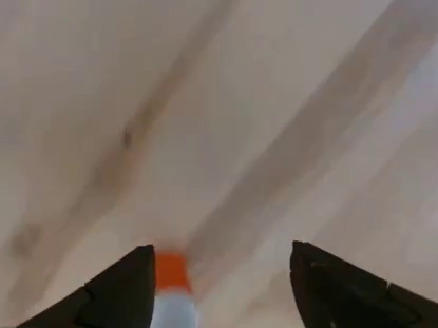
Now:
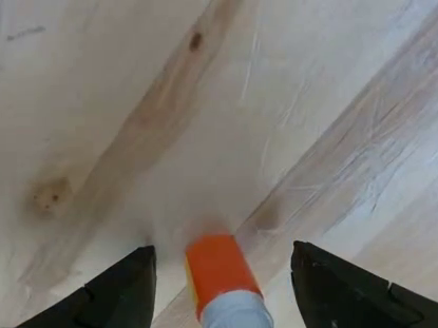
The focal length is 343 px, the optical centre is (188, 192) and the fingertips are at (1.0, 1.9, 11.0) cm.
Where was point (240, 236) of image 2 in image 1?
[187, 252]
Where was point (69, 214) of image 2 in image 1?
[42, 252]
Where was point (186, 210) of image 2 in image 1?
[139, 235]
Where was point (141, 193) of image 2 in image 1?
[101, 228]
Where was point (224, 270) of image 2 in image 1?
[171, 282]
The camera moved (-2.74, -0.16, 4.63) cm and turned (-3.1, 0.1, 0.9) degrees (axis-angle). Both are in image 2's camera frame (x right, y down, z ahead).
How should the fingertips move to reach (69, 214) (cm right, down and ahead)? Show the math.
Same point in image 1: (42, 252)
Lens distortion: small
Without the rotation = (42, 252) rotated by (3.1, -0.1, -0.9) degrees = (43, 235)
Parallax in x = 43 − 69 = -26 px
Pixels from centre = 43 − 188 = -145 px
Depth = (focal length × move right − pixels from centre × move ahead) ÷ parallax = (343 × (-2.74) − (-145) × 4.63) ÷ (-26) = (-939.82 − (-671.35)) ÷ (-26) = -268.47 ÷ (-26) = 10.3 cm
Right of the camera = (x − centre x) × depth ÷ focal length = (69 − 188) × 10.3 ÷ 343 = -3.6 cm
Down from the camera = (y − centre y) × depth ÷ focal length = (214 − 192) × 10.3 ÷ 343 = 0.7 cm
From the fingertips = (right, down, depth) − fingertips = (-3.6, 0.7, 10.3) − (1.0, 1.9, 11.0) = (-4.6, -1.2, -0.7) cm
Would closing now pinch that exact spot? maybe
